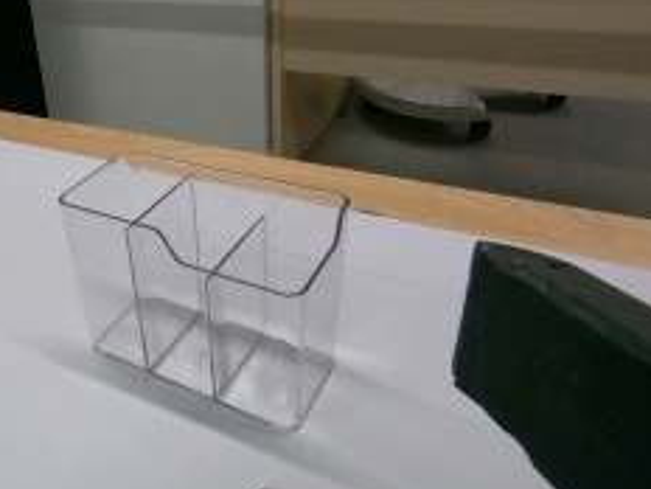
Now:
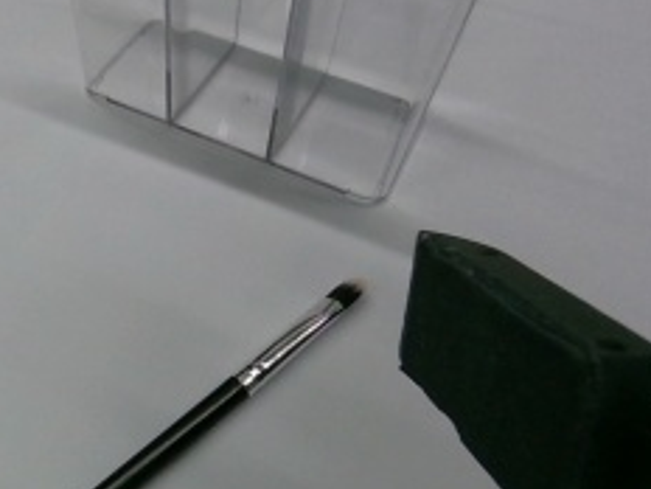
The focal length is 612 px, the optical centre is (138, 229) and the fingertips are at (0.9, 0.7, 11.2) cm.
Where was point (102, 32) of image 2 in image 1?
[107, 305]
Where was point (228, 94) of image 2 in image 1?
[192, 349]
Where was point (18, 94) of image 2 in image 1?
[46, 349]
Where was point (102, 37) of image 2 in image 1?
[107, 309]
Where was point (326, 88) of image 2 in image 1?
[263, 344]
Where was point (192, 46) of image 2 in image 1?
[159, 320]
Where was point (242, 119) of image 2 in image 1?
[201, 368]
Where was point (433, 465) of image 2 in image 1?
out of view
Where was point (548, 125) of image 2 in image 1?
[426, 372]
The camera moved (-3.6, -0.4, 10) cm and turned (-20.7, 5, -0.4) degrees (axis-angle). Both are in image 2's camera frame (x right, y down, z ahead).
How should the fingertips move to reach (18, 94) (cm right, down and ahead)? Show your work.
Same point in image 1: (46, 349)
Lens distortion: small
With the camera's turn undone = (46, 349) rotated by (20.7, -5, 0.4) degrees = (-10, 125)
Disparity in y = 125 - 94 = 31 px
Pixels from centre = 125 - 229 = -104 px
Depth = (focal length * move down - pixels from centre * move ahead) / disparity = (612 * (-0.4) - (-104) * 10) / 31 = (-244.8 - (-1040)) / 31 = 795.2 / 31 = 25.7 cm
Right of the camera = (x - centre x) * depth / focal length = (18 - 138) * 25.7 / 612 = -5.0 cm
Down from the camera = (y - centre y) * depth / focal length = (94 - 229) * 25.7 / 612 = -5.7 cm
From the fingertips = (right, down, depth) - fingertips = (-5.0, -5.7, 25.7) - (0.9, 0.7, 11.2) = (-5.9, -6.4, 14.5) cm
Between the fingers? no
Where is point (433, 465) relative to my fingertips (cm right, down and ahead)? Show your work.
Same point in image 1: out of view, so can't triangulate
Depth by eye ~ 15.8 cm
Right of the camera = (x - centre x) * depth / focal length = (433 - 138) * 15.8 / 612 = 7.6 cm
Down from the camera = (y - centre y) * depth / focal length = (465 - 229) * 15.8 / 612 = 6.1 cm
From the fingertips = (right, down, depth) - fingertips = (7.6, 6.1, 15.8) - (0.9, 0.7, 11.2) = (6.7, 5.4, 4.6) cm
Between the fingers? no
